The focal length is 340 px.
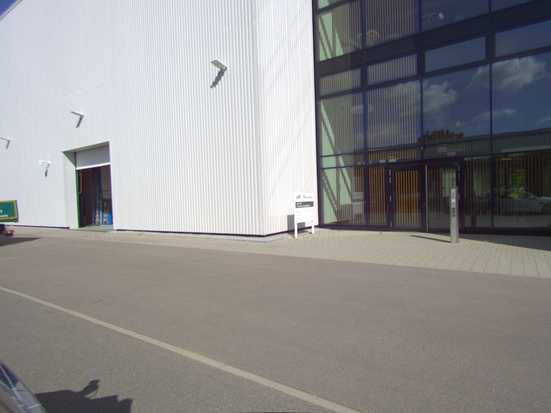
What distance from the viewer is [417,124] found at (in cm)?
1211

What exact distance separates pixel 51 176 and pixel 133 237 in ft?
34.6

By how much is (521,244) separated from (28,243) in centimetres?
1762

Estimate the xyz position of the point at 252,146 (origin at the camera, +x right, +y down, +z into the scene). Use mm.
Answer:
(-753, -1978, 11632)

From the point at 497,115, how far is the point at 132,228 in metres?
15.1

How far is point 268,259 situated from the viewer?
26.3 feet

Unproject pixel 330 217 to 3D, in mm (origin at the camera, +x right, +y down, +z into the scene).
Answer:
(2355, 450, 14690)

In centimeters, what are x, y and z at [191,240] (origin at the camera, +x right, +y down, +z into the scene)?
(-300, 118, 1245)

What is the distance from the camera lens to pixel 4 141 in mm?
24404

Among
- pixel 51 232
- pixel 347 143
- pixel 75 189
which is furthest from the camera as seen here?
pixel 75 189

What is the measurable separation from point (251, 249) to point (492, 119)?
335 inches

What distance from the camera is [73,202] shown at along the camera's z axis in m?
20.2

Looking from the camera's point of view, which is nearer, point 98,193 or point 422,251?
point 422,251

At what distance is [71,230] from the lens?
1966 cm

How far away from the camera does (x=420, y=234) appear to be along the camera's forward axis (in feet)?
38.1

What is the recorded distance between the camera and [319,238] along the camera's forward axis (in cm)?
1145

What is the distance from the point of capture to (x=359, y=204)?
13389 mm

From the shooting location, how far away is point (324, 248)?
9.35 m

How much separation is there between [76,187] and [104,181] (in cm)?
321

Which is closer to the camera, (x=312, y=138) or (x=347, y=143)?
(x=312, y=138)

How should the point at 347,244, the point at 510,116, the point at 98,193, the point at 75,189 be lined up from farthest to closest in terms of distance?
the point at 98,193
the point at 75,189
the point at 510,116
the point at 347,244

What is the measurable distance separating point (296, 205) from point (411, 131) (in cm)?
494
